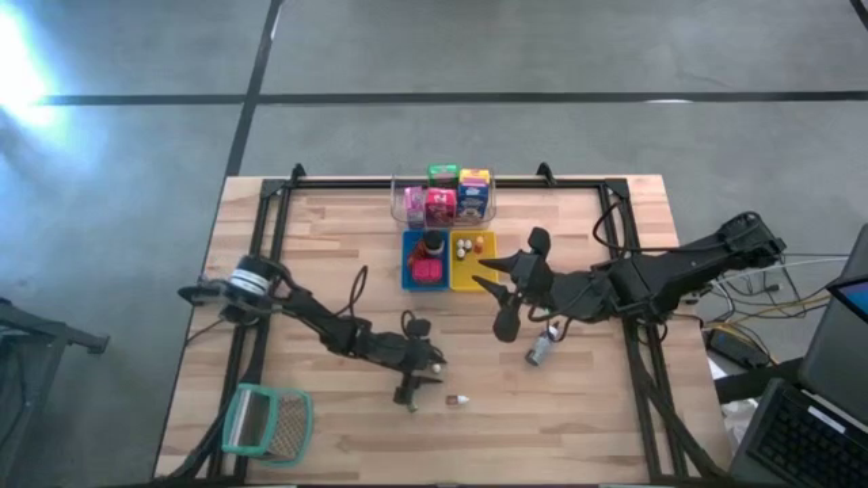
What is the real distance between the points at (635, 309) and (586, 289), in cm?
9.9
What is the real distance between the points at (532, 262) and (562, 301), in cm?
7.7
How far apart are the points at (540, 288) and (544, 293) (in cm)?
1.6
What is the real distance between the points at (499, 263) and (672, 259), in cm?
25.5
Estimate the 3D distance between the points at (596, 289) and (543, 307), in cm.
12.0
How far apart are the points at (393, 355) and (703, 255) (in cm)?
54.9
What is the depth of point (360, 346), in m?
0.86
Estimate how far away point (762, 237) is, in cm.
67.8
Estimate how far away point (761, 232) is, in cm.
68.1
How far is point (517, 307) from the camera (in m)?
0.68
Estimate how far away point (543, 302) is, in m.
0.66
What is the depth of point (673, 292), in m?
0.85
